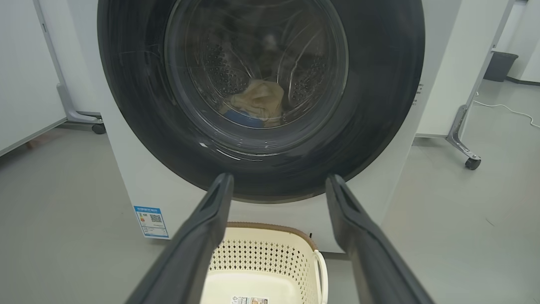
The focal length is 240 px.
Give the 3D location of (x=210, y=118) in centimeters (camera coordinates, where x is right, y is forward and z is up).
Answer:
(-11.7, 47.9, 6.5)

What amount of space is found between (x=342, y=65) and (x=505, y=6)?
1007 mm

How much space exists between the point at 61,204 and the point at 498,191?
1.562 meters

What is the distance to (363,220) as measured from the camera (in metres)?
0.076

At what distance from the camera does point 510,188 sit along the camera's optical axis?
0.899 metres

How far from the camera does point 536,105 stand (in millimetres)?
1868

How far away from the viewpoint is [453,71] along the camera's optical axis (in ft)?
3.200

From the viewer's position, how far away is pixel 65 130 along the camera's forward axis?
1271mm

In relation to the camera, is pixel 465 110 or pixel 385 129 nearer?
pixel 385 129

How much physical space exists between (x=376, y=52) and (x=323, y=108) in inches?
5.00

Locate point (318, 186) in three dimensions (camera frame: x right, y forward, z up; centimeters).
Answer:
(8.8, 43.9, -6.2)

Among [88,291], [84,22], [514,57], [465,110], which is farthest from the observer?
[514,57]

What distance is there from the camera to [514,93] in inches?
85.05

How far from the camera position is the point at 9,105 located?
3.152 ft

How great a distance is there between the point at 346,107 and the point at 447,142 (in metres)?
1.156

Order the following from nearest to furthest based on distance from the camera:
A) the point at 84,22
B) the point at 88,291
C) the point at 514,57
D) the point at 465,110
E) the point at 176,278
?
the point at 176,278
the point at 84,22
the point at 88,291
the point at 465,110
the point at 514,57

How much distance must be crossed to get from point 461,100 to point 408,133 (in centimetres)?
89.7

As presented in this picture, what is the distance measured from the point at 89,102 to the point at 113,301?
1.147m

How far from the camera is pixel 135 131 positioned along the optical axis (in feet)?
1.424

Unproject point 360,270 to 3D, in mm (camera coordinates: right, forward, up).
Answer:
(26, 69, -34)

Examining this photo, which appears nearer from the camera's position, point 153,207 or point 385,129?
point 385,129

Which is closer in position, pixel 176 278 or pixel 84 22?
pixel 176 278

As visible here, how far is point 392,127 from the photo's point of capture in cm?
36.9
